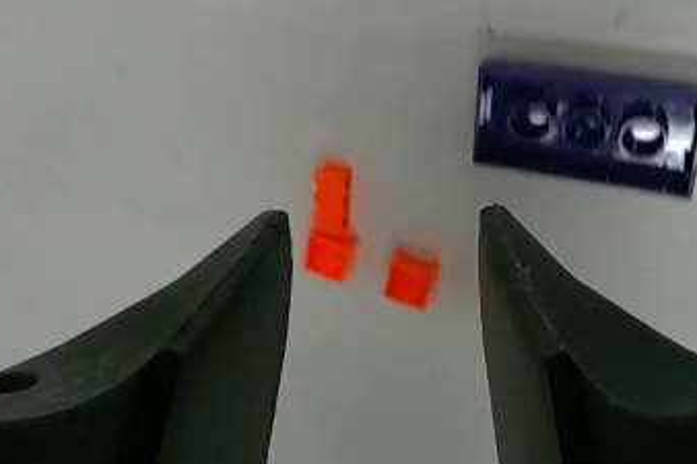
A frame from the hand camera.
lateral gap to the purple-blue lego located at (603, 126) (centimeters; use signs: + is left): -5.9
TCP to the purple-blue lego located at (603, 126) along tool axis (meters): 0.063
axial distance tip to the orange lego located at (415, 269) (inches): 2.3
